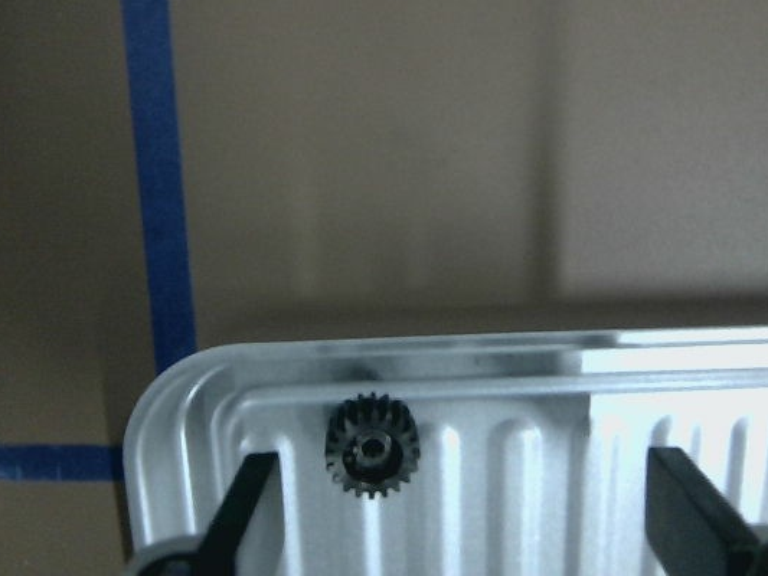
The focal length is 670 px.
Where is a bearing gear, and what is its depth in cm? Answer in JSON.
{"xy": [371, 442], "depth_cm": 15.1}
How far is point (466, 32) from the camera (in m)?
0.145
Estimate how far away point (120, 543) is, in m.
0.171
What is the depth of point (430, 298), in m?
0.158
